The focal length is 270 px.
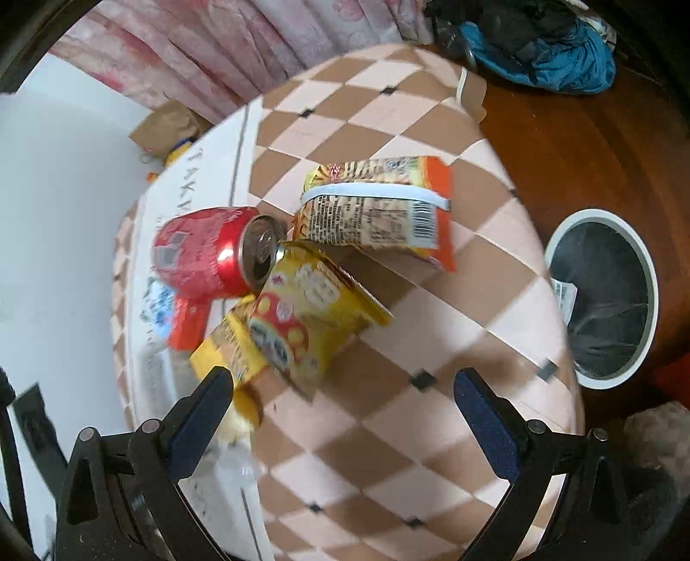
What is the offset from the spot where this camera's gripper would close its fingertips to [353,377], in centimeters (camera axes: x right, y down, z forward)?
(0.6, 2.0, 4.1)

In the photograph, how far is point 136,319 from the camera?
0.951 feet

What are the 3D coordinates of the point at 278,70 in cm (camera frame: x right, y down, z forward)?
(-23.2, -79.9, 68.4)

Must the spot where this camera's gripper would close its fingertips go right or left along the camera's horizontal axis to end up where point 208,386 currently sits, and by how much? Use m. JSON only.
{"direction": "left", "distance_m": 0.052}

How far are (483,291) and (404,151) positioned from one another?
4.52 inches

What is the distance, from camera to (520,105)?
0.513 meters

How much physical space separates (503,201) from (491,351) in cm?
9.7

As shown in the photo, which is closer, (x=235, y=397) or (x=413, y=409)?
(x=413, y=409)

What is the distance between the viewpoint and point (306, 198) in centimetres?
16.9

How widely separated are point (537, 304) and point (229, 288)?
0.649ft

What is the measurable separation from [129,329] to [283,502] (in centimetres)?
31.9

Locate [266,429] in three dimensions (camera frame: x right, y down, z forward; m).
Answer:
(-0.063, 0.112, 0.191)

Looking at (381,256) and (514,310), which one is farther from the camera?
(381,256)

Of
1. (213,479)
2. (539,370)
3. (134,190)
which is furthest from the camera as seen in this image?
(134,190)

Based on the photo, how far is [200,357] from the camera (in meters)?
0.211

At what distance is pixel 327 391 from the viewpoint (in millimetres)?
176

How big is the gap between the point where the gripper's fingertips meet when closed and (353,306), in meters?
0.032

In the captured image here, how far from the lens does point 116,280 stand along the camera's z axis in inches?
13.30

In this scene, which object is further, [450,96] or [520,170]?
[520,170]

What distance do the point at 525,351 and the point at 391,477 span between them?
123mm

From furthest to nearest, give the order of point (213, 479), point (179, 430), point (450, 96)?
point (213, 479) → point (450, 96) → point (179, 430)

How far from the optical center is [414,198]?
0.474 ft

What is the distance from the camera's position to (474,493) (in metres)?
0.127

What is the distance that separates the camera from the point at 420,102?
0.174m

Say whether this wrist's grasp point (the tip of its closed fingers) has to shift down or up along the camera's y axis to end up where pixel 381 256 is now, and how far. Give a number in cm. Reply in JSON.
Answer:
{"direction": "up", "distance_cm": 6.0}

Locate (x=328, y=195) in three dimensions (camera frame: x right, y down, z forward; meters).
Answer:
(-0.009, -0.062, 0.160)

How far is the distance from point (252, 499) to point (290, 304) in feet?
0.684
